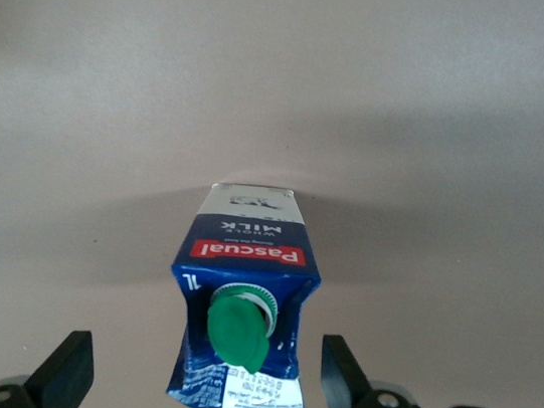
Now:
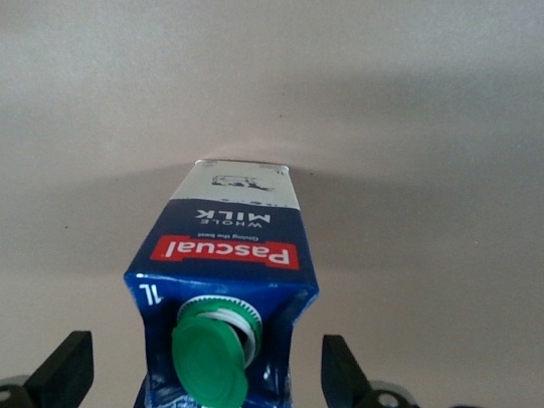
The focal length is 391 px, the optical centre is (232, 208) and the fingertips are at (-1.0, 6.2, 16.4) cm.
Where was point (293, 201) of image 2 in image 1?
[298, 217]
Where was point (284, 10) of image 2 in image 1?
[291, 60]
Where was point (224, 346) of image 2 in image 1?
[250, 318]
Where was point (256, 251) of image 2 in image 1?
[272, 252]
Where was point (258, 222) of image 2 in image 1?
[272, 232]
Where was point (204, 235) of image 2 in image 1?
[230, 240]
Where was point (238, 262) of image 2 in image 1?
[258, 260]
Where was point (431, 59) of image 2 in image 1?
[415, 102]
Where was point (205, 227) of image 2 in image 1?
[230, 235]
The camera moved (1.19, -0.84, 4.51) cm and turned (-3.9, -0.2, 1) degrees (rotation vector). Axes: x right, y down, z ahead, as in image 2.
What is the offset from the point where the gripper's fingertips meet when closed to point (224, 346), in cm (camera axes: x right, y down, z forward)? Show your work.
In image 1: (250, 318)
Lens distortion: small
Corrected for the turn = (250, 318) rotated by (3.9, 0.2, -1) degrees = (253, 289)
Shift in y = 289 - 346 = -57 px
Pixels from centre = 289 - 208 = 81 px
Depth = (focal length * move down - pixels from centre * move ahead) / shift = (391 * (-0.84) - 81 * 4.51) / (-57) = (-328.44 - 365.31) / (-57) = -693.75 / (-57) = 12.2 cm
Right of the camera = (x - centre x) * depth / focal length = (224 - 232) * 12.2 / 391 = -0.2 cm
Down from the camera = (y - centre y) * depth / focal length = (346 - 208) * 12.2 / 391 = 4.3 cm
Offset = (right, down, depth) - fingertips = (-0.2, 4.3, 12.2) - (-1.0, 6.2, 16.4) = (0.8, -1.9, -4.2) cm
Between the fingers? no
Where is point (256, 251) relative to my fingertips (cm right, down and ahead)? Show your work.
In image 1: (272, 252)
Lens distortion: small
Corrected for the turn = (272, 252) rotated by (3.9, 0.2, -1) degrees = (274, 225)
Shift in y = 225 - 251 = -26 px
Pixels from centre = 225 - 208 = 17 px
Depth = (focal length * move down - pixels from centre * move ahead) / shift = (391 * (-0.84) - 17 * 4.51) / (-26) = (-328.44 - 76.67) / (-26) = -405.11 / (-26) = 15.6 cm
Right of the camera = (x - centre x) * depth / focal length = (256 - 232) * 15.6 / 391 = 1.0 cm
Down from the camera = (y - centre y) * depth / focal length = (251 - 208) * 15.6 / 391 = 1.7 cm
Offset = (right, down, depth) - fingertips = (1.0, 1.7, 15.6) - (-1.0, 6.2, 16.4) = (2.0, -4.5, -0.8) cm
Between the fingers? no
